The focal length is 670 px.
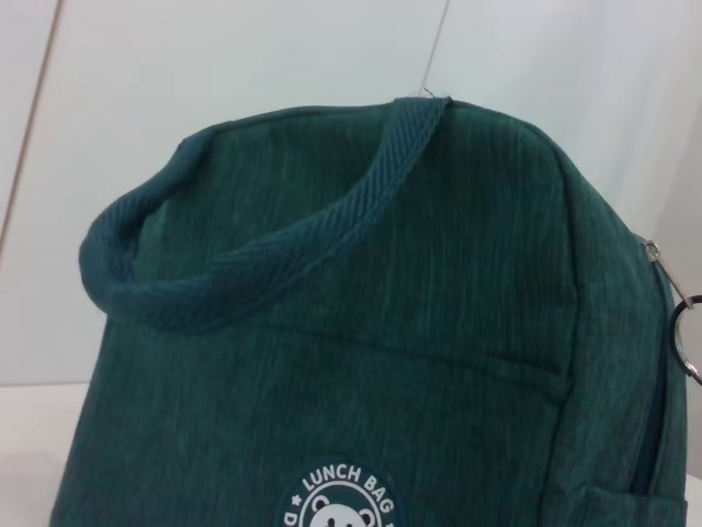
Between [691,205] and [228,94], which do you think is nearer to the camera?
[228,94]

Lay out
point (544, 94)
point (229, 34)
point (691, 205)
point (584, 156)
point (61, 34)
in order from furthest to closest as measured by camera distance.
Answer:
point (691, 205), point (584, 156), point (544, 94), point (229, 34), point (61, 34)

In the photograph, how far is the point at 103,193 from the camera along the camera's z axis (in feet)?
1.446

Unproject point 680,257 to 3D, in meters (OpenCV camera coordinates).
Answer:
(0.776, -0.022, 1.554)

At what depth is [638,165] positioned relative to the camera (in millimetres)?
1301

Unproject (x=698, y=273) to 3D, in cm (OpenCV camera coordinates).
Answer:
(80.5, 1.6, 153.4)

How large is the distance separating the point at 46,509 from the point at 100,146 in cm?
22.2

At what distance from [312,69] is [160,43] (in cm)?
14.6

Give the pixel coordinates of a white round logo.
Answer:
(341, 506)

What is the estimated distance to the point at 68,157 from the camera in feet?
1.363

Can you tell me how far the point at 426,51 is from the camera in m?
0.663

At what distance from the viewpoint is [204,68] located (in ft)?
1.544

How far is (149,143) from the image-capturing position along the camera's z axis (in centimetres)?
45.5

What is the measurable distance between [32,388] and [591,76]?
873 mm

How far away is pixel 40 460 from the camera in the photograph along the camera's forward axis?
1.168ft

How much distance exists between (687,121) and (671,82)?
8.29 inches

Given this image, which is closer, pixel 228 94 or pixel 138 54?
pixel 138 54

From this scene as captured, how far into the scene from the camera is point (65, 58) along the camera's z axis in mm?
396
